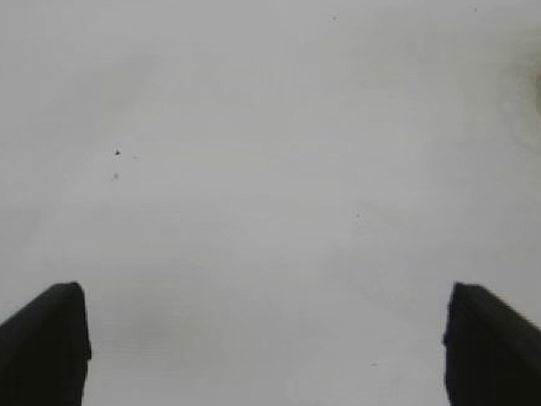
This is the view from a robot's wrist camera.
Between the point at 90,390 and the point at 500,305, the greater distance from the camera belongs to the point at 90,390.
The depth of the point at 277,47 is 18.9 inches.
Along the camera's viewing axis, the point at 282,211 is 15.7 inches out.
